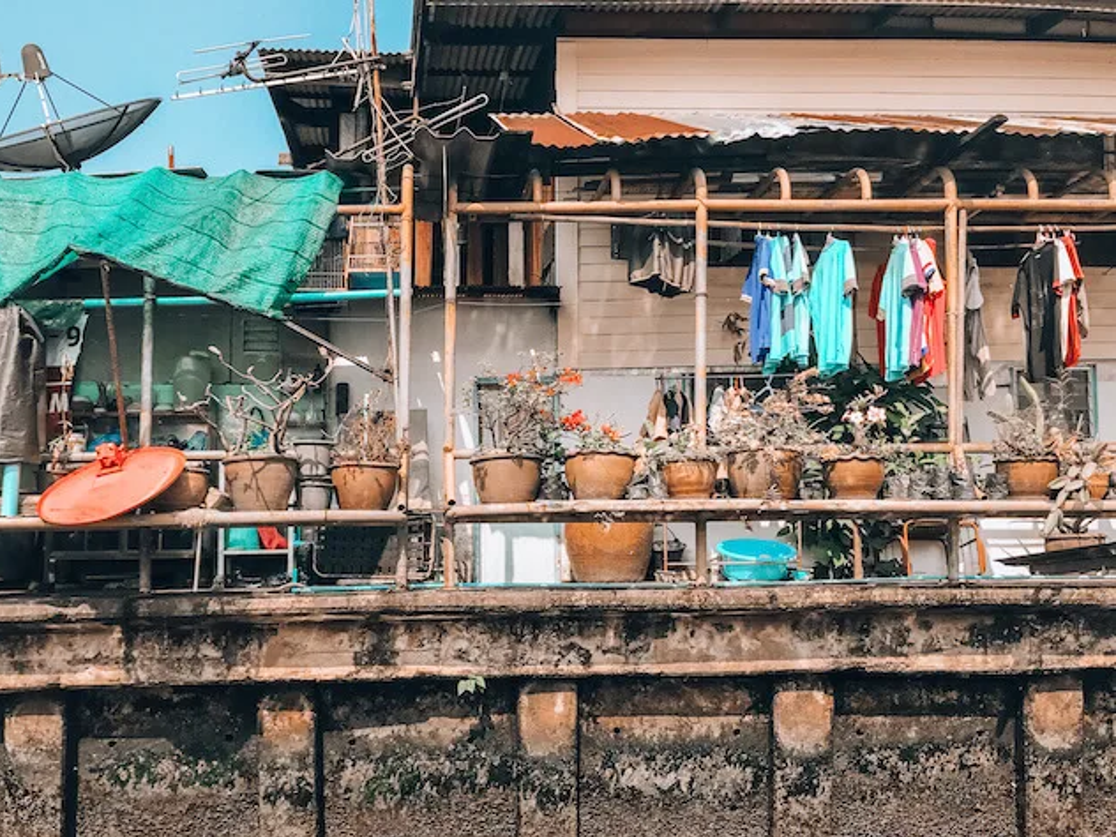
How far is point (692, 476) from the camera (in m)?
7.352
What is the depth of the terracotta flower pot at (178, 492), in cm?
704.3
